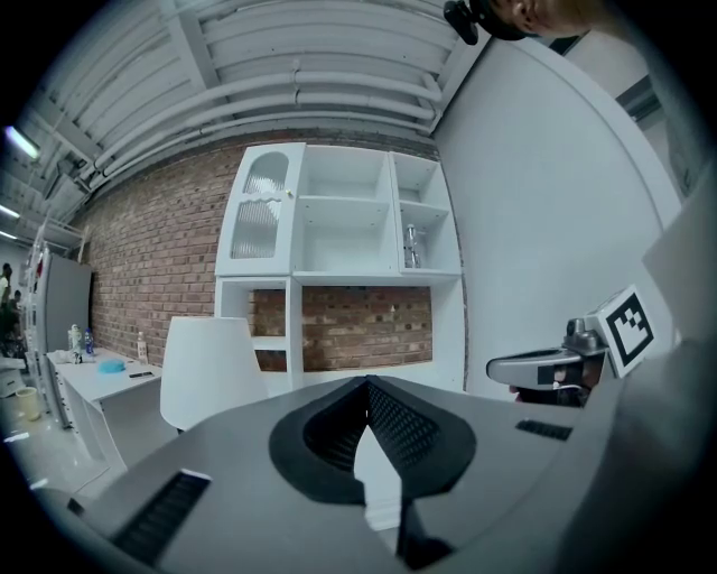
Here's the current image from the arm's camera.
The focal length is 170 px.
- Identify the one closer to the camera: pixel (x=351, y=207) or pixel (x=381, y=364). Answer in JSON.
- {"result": "pixel (x=351, y=207)"}
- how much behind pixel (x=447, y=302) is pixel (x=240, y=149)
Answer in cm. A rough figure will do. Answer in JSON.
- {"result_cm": 14}
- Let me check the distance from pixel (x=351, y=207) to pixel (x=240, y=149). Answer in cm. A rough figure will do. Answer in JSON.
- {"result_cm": 113}
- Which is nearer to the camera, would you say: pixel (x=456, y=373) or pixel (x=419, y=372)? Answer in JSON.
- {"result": "pixel (x=456, y=373)"}
